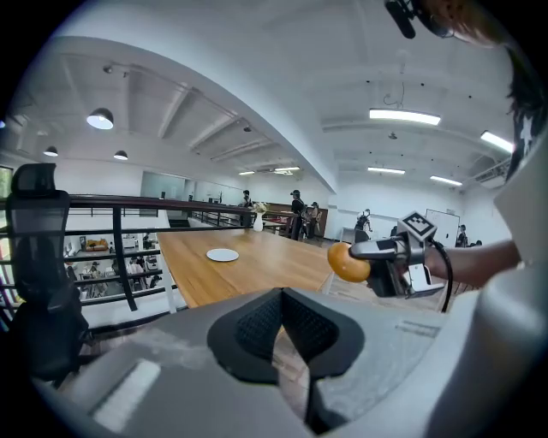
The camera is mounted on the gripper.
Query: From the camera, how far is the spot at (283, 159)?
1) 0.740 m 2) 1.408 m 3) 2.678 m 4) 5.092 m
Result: 4
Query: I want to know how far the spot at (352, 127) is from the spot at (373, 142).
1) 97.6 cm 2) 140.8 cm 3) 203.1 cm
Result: 1
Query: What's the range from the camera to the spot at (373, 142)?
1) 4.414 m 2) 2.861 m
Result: 2
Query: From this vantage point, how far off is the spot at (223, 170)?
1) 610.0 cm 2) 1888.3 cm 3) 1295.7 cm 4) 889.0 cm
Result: 1
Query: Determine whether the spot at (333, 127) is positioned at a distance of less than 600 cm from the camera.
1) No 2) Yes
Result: 2
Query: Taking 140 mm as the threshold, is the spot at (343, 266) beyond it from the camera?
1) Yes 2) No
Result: 1
